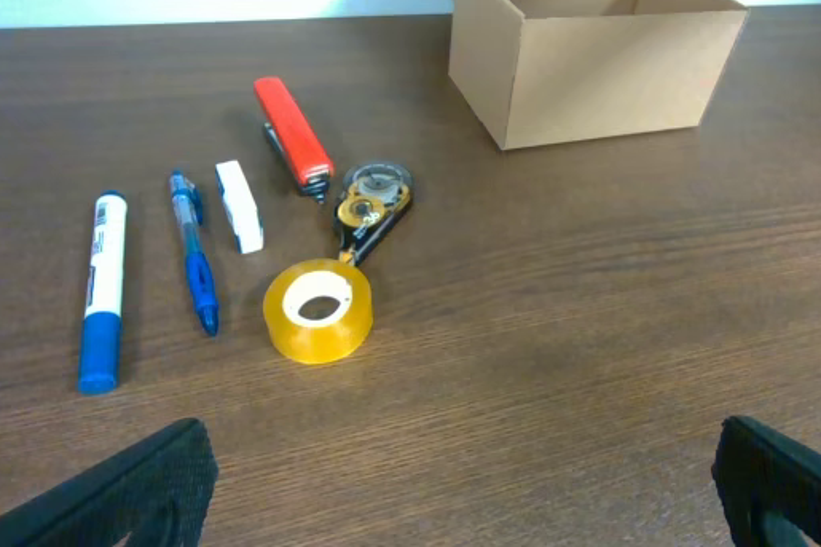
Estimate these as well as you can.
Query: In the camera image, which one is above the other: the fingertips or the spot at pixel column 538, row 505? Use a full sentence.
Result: In the camera image, the fingertips are above the spot at pixel column 538, row 505.
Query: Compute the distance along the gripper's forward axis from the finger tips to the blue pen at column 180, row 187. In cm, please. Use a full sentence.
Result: The remaining forward travel before the fingers are even with the blue pen at column 180, row 187 is 24.2 cm.
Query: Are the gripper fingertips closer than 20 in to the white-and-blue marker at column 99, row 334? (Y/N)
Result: Y
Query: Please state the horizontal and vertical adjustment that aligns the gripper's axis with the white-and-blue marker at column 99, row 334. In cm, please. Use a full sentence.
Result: The sideways and vertical offset from the gripper's axis to the white-and-blue marker at column 99, row 334 is 17.5 cm to the left and 6.6 cm down.
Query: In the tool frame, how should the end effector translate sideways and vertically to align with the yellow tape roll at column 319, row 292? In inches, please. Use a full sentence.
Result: Aligning the claw with the yellow tape roll at column 319, row 292 in the gripper's frame takes 3.1 in to the left and 2.5 in down.
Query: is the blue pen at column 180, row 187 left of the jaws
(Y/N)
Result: Y
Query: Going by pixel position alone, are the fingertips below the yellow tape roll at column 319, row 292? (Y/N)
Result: Y.
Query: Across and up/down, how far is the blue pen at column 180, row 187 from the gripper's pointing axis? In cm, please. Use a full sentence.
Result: In the gripper's frame, pointing the fingers straight at the blue pen at column 180, row 187 calls for a shift of 18.3 cm to the left and 2.9 cm down.
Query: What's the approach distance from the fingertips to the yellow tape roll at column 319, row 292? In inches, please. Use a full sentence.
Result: To be level with the yellow tape roll at column 319, row 292, the gripper must still advance 6.6 in.
